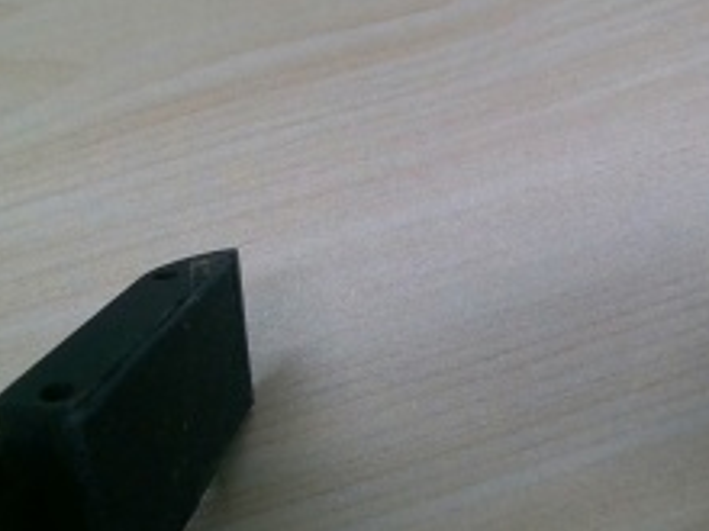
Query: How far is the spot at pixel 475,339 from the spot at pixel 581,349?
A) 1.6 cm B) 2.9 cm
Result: A
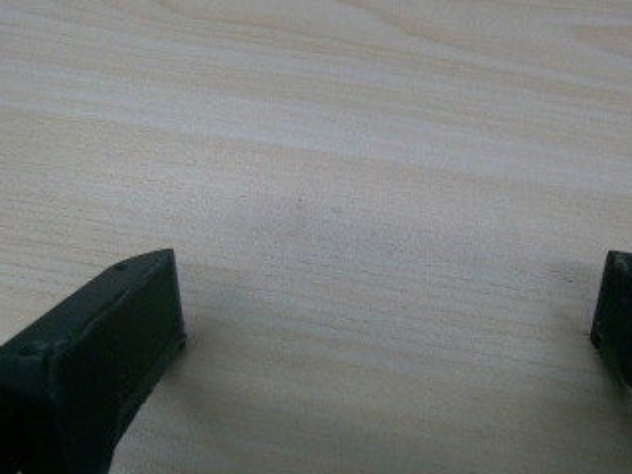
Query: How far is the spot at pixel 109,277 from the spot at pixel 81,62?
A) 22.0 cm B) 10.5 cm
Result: B
